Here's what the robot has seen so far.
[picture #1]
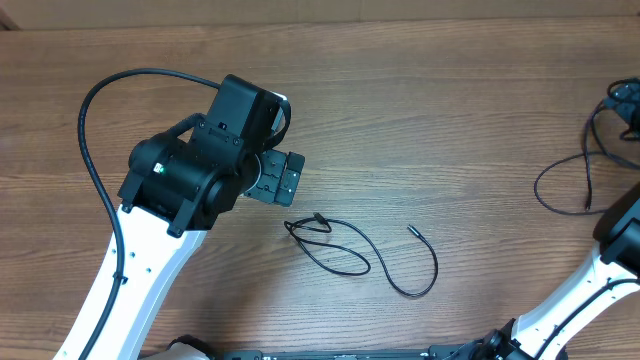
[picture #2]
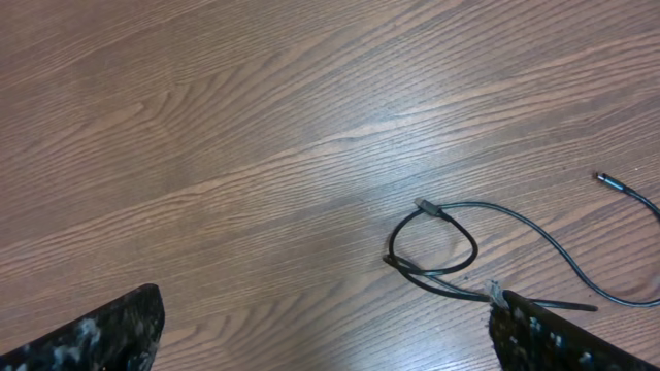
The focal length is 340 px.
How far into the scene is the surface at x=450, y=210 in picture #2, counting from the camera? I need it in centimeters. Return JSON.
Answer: {"value_cm": 37.8}
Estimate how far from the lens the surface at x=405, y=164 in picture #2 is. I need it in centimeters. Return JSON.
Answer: {"value_cm": 38.5}
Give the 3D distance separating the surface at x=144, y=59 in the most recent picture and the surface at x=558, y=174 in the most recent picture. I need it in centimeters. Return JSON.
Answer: {"value_cm": 51.4}
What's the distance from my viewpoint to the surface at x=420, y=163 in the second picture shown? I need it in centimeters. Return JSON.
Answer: {"value_cm": 38.3}
